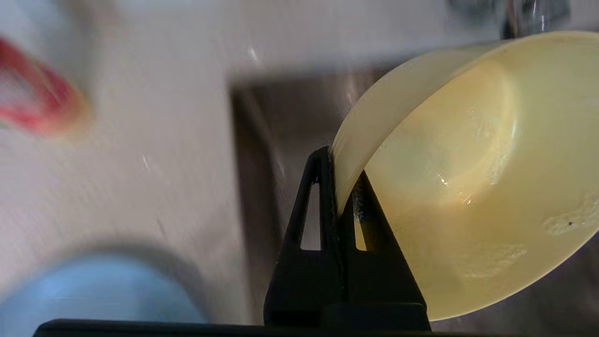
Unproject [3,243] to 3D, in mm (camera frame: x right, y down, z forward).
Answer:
(-252, 60, 253)

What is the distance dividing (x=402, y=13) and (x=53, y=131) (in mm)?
339

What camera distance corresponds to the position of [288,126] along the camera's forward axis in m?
0.33

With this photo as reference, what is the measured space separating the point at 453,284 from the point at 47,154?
33.9 centimetres

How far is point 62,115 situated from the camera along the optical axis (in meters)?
0.25

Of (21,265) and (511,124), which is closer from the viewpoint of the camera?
(511,124)

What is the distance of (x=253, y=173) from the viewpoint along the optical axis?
285 millimetres

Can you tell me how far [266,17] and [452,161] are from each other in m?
0.24

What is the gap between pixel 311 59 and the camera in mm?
293

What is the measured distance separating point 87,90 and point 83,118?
0.101 feet

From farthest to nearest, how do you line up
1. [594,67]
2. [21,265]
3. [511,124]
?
[21,265]
[511,124]
[594,67]

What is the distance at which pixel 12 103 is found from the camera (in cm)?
21.4

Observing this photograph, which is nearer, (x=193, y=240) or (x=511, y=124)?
(x=511, y=124)

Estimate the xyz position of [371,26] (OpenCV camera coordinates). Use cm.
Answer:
(7.1, -14.6, 30.2)

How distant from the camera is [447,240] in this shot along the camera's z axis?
149 millimetres

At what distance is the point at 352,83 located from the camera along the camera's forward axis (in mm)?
292

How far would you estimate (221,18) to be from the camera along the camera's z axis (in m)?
0.31

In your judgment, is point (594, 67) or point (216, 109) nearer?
point (594, 67)

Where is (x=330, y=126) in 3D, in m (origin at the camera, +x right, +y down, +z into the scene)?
(0.034, -0.051, 0.341)

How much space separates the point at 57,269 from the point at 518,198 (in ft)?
1.04

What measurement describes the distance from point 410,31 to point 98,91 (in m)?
0.31

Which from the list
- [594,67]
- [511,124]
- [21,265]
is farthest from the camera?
[21,265]

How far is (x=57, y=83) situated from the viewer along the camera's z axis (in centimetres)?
23.8
